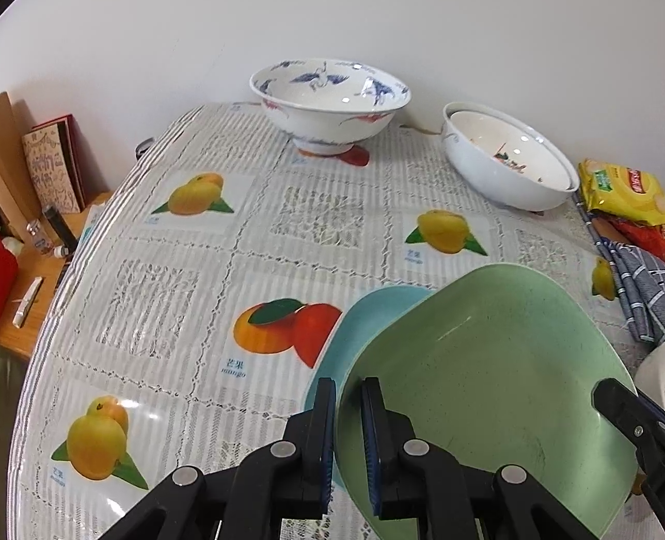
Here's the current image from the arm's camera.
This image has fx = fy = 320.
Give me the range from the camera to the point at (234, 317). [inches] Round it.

9

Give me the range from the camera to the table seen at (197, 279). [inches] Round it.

9

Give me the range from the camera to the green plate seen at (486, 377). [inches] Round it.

5

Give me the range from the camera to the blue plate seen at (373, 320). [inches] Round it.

8

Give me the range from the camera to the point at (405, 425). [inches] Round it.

3

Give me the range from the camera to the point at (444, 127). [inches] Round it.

13

